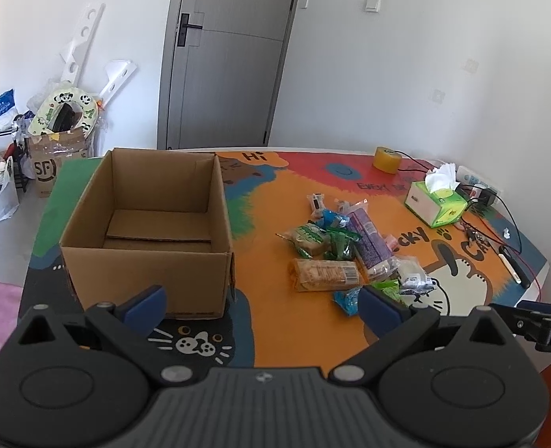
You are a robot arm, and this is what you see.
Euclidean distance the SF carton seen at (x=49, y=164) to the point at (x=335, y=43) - 1.790 m
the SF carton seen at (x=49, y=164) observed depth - 1.311 m
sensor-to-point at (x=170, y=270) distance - 0.230 m
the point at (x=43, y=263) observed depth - 0.287 m
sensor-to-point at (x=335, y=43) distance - 1.412 m
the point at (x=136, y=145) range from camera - 1.831 m
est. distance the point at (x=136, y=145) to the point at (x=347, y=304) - 1.943 m
